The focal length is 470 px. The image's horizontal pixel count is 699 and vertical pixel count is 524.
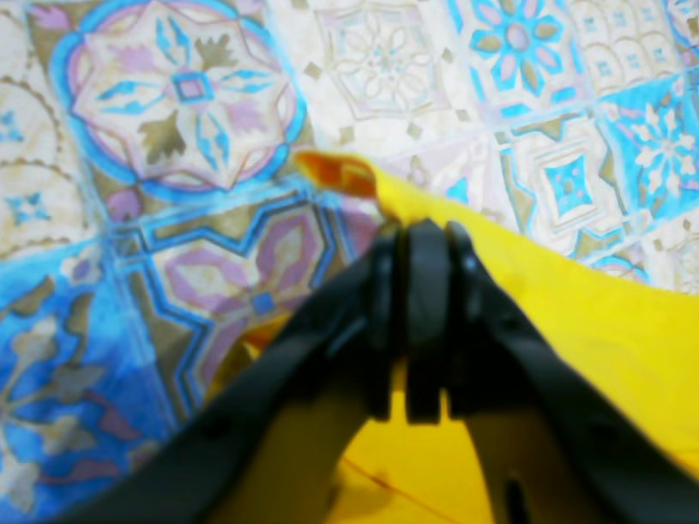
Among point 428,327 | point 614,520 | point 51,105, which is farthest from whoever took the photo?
point 51,105

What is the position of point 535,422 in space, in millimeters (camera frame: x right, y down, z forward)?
(28, 24, 65)

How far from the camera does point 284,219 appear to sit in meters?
0.20

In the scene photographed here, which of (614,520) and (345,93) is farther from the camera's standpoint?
(345,93)

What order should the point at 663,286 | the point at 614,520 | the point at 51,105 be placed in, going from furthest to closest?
the point at 663,286 > the point at 51,105 > the point at 614,520

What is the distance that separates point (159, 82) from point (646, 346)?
267 millimetres

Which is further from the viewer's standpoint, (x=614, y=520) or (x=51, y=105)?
(x=51, y=105)

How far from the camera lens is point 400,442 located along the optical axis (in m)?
0.19

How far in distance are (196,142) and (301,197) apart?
1.79 inches

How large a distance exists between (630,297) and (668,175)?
10.1 centimetres

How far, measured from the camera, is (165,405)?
0.592 ft

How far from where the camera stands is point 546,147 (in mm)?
252

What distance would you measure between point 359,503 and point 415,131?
16.9 centimetres

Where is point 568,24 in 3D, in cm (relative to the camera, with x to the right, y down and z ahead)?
(13.4, -14.6, 27.3)

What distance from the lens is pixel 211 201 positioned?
198mm

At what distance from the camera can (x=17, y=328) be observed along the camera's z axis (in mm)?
174

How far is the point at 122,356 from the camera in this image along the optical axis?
0.591ft

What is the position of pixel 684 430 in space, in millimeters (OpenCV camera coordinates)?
(189, 96, 233)

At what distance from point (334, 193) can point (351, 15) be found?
0.09 meters

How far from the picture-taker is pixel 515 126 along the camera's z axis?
0.812 feet

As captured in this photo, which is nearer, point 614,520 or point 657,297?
point 614,520

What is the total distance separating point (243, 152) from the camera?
0.671 feet

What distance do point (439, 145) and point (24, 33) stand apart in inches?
6.65
